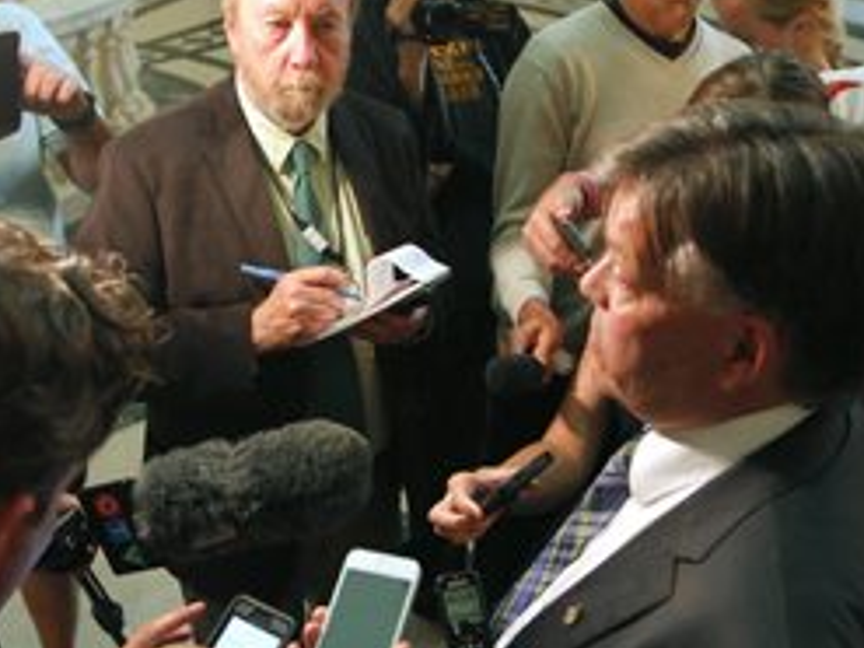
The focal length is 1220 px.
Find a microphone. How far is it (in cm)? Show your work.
Position in the image: (222, 499)
Edge pixels: (40, 562), (372, 460)
Size in pixels = √((372 − 40)² + (562 − 460)²) = 347 px
Physical size ≈ 27.4 cm
Distance from the camera = focal length × physical size ÷ size in pixels = 1220 × 27.4 ÷ 347 = 96.3 cm
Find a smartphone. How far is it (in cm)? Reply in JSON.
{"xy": [362, 635], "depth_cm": 86.4}
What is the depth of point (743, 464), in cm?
84.8
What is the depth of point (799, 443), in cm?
84.4
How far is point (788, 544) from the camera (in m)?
0.788
